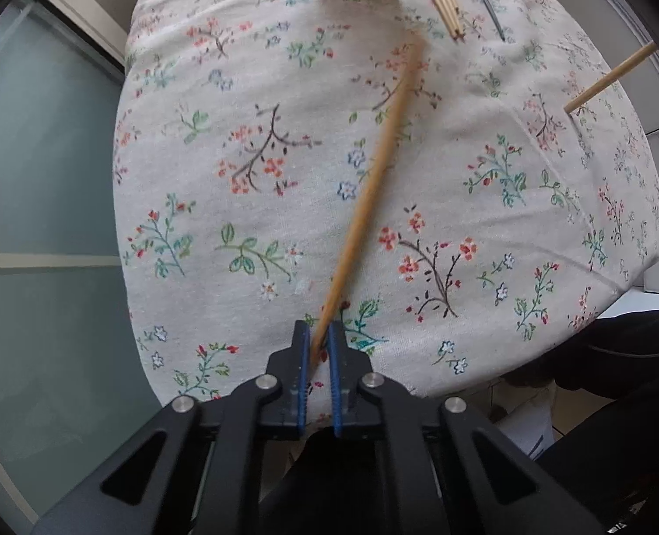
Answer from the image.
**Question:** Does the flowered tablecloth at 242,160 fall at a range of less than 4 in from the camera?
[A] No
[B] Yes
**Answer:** A

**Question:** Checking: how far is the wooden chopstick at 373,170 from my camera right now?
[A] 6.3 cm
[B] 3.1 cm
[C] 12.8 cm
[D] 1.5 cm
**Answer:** C

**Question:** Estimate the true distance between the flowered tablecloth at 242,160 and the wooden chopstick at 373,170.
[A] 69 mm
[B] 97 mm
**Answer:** A

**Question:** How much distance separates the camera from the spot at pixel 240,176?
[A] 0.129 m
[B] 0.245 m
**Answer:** A

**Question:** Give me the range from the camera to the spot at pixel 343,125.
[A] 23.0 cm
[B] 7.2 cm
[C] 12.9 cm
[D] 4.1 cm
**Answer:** C

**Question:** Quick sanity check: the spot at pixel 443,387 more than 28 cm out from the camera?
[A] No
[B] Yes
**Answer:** A

